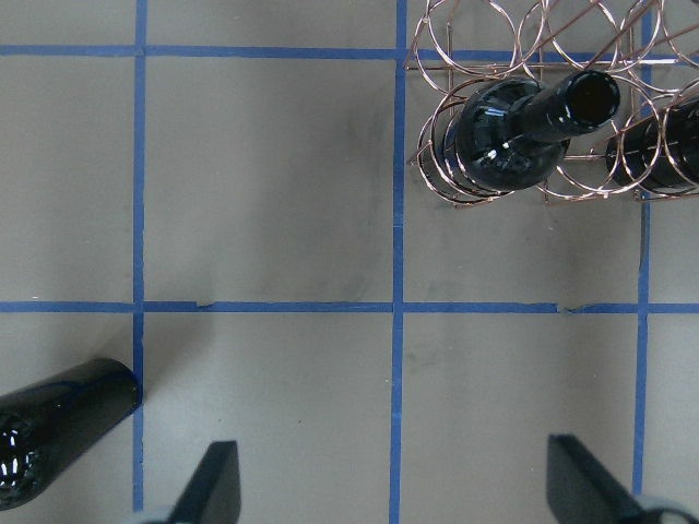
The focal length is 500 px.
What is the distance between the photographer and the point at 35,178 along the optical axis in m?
0.470

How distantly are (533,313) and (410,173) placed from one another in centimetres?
18.0

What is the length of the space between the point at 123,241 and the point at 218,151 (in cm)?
12.4

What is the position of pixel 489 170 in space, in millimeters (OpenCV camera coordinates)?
(85, -56, 320)

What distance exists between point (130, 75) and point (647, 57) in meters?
0.490

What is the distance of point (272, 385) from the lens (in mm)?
482

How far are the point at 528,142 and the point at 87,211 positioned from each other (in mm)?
396

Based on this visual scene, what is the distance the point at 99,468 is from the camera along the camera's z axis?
481 millimetres

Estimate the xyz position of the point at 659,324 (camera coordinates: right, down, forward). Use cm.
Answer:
(29.5, 6.5, 49.1)

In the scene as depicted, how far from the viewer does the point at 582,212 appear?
48.5 cm

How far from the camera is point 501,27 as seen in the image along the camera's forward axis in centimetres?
47.7

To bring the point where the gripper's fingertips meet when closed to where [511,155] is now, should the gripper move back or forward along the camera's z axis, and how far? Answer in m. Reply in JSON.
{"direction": "forward", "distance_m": 0.145}

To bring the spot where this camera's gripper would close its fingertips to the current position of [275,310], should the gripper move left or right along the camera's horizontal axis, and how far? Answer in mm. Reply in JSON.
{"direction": "left", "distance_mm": 87}

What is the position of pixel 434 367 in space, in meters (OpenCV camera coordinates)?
(0.075, 0.105, 0.486)

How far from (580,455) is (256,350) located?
38.5 centimetres

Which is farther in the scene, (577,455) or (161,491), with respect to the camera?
(161,491)

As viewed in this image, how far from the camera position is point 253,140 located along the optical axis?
475 mm

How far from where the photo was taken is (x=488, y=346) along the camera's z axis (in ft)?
1.596

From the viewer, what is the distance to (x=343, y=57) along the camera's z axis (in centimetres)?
47.4

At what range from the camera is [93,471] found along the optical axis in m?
0.481

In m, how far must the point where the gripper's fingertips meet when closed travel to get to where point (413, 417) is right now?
0.343

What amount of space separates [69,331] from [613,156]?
533mm

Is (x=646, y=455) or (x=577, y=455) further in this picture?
(x=646, y=455)

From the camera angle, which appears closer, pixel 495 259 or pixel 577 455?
pixel 577 455

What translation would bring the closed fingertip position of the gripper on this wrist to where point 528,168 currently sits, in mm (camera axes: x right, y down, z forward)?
(95, -116, 151)
